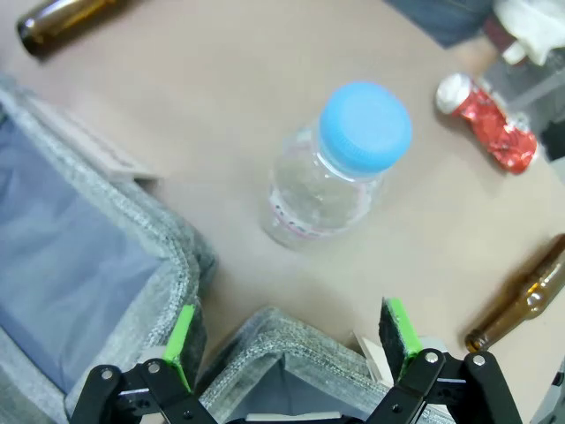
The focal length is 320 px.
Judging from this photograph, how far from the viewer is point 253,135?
0.871 feet

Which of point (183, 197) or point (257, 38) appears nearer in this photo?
point (183, 197)

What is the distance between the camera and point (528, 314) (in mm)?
243

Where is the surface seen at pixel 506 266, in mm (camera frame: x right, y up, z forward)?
(243, -52, 287)

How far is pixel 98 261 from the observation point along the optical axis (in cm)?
22.5

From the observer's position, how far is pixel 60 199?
22.5 cm

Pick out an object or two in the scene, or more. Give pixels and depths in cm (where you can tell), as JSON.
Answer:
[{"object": "clear plastic bottle", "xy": [340, 169]}, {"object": "shiny red crushed can", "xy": [490, 124], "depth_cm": 25.7}]

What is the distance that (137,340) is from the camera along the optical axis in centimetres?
20.3

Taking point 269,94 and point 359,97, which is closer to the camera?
point 359,97

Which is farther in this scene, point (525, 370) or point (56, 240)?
point (525, 370)

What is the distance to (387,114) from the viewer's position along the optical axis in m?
0.099

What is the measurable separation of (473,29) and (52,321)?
0.596m

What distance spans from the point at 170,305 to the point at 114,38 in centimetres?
28.2

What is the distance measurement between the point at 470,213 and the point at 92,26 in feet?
1.465

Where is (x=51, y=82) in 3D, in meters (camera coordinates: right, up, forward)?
(-0.235, 0.138, 0.243)

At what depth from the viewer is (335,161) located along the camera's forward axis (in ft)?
0.359

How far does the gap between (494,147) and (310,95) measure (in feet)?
0.637

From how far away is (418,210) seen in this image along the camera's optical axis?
0.279m
